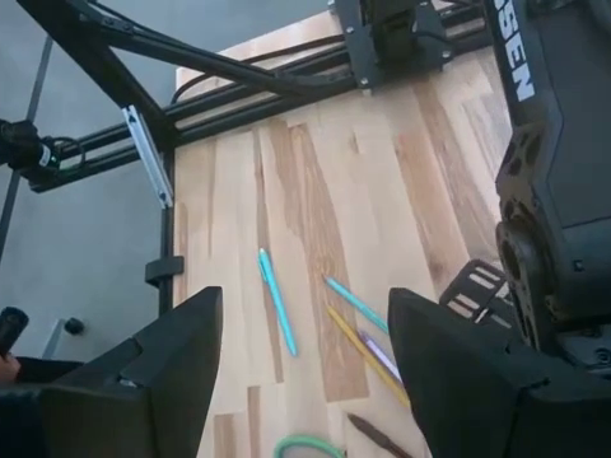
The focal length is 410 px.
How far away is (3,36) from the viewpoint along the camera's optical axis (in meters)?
2.85

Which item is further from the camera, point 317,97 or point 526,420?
point 317,97

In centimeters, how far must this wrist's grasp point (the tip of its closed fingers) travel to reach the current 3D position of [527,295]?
11.7

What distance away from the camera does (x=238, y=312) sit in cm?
50.1

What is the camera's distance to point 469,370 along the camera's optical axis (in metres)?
0.07

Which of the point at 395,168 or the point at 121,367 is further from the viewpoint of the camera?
the point at 395,168

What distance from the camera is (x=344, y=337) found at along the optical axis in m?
0.46

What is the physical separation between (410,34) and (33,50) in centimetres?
305.3

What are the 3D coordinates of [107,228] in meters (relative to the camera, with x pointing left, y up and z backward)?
(0.875, 0.003, -1.742)

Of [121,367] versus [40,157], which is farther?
[40,157]

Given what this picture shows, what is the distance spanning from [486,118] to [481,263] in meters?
0.24

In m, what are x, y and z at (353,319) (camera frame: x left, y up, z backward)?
(-0.051, -0.100, -0.462)

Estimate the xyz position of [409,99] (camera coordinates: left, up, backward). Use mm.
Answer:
(-137, 173, -565)

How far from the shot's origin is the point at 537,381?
0.06 m

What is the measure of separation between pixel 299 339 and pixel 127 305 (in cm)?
128.8

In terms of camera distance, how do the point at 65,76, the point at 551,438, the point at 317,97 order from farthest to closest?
the point at 65,76 → the point at 317,97 → the point at 551,438

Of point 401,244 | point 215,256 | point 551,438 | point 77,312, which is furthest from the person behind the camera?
point 77,312

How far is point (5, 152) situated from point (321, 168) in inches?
19.05

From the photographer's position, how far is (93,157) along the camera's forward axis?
2.273 ft

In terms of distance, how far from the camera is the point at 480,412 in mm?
71

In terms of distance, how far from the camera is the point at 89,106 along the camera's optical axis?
2203 mm

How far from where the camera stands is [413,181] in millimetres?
514

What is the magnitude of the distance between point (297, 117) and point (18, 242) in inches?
74.16

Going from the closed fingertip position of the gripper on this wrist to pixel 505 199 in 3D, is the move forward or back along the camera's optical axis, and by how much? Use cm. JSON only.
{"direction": "forward", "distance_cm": 9.1}

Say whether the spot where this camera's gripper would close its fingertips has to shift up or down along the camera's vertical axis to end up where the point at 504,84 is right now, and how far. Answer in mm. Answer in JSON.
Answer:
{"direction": "up", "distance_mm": 84}

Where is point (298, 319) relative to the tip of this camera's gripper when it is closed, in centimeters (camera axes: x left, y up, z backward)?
(0.9, -8.6, -36.8)

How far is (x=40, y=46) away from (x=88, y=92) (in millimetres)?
803
